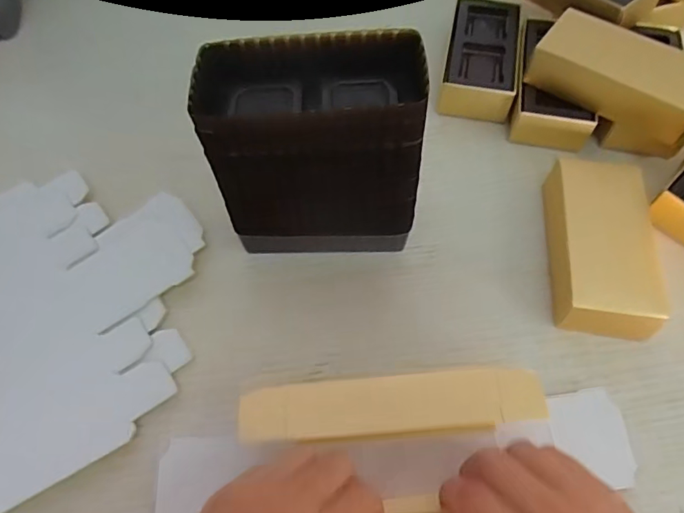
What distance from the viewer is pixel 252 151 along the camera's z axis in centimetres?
25.9

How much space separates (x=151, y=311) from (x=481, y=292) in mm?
208

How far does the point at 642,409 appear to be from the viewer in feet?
0.953

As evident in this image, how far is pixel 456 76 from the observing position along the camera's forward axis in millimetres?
391

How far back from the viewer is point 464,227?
0.352 m

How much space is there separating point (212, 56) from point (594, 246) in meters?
0.246

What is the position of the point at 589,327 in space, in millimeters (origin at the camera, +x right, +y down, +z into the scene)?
(142, 41, 293)

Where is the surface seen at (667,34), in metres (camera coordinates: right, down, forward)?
(0.268, -0.183, 0.418)

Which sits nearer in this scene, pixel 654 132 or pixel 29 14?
pixel 654 132

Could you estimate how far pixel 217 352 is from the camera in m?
0.310

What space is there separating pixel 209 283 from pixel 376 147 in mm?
145

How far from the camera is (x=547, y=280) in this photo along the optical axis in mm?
331

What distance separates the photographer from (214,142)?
0.256 metres

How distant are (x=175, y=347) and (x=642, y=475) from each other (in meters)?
0.270

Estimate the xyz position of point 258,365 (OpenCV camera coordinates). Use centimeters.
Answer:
(-5.0, 6.5, 30.6)

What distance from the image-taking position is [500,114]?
397 mm

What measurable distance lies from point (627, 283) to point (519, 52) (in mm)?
209

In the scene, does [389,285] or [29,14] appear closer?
[389,285]

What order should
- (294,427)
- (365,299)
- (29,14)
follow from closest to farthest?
(294,427) < (365,299) < (29,14)

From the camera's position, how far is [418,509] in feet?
0.820

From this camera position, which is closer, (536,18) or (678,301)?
(678,301)

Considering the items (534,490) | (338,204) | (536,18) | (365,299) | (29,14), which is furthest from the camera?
(29,14)

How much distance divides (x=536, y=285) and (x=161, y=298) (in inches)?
9.47
